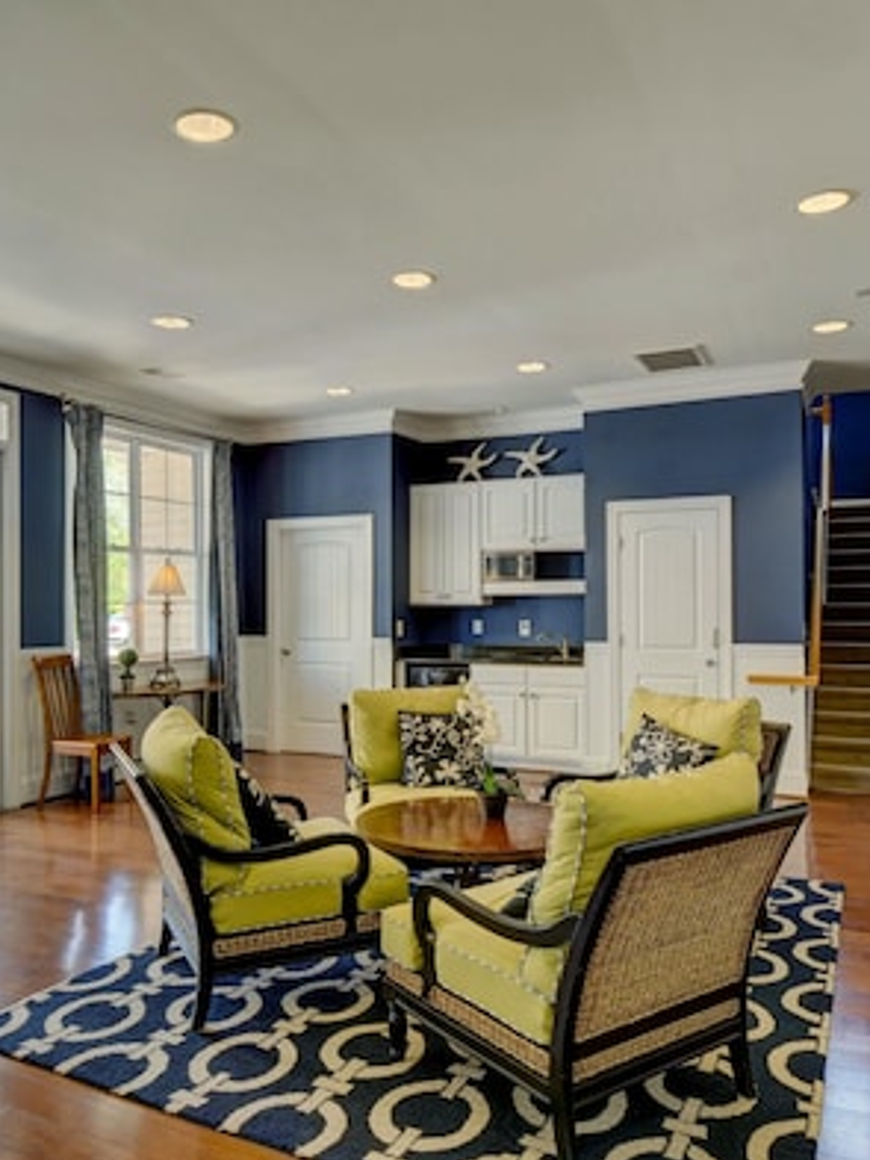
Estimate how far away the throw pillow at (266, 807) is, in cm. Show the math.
Edge pixels: (237, 765), (263, 848)
Physical size ≈ 28.9 cm
Size in pixels = √((263 − 237)² + (848 − 765)²) = 87 px
Focal length ≈ 940 px
Distance from the camera = focal length × physical size / size in pixels = 940 × 28.9 / 87 = 312.3 cm
